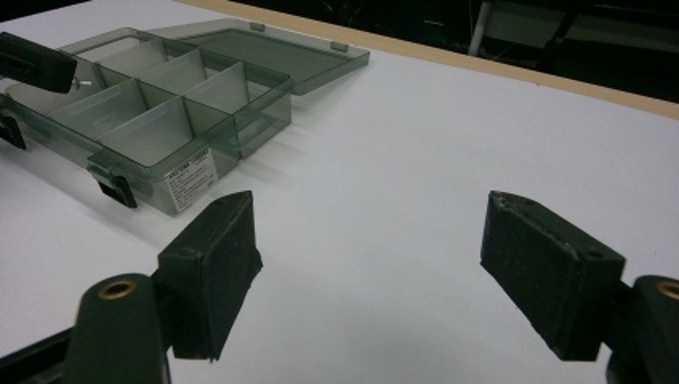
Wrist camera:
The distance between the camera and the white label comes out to 0.209 m.
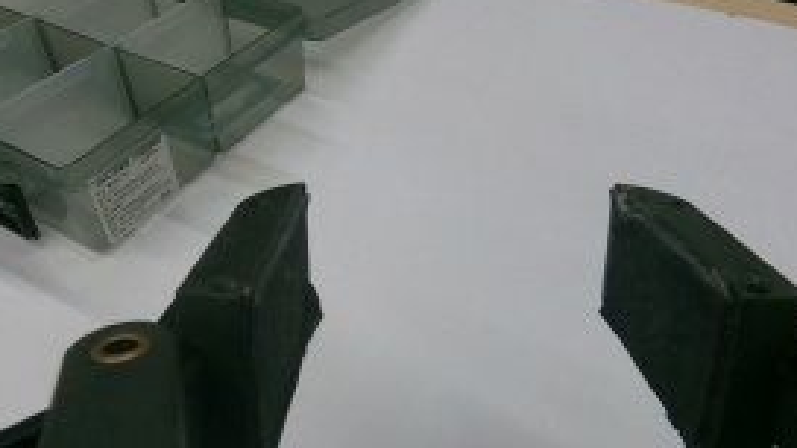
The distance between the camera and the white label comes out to 0.225 m.
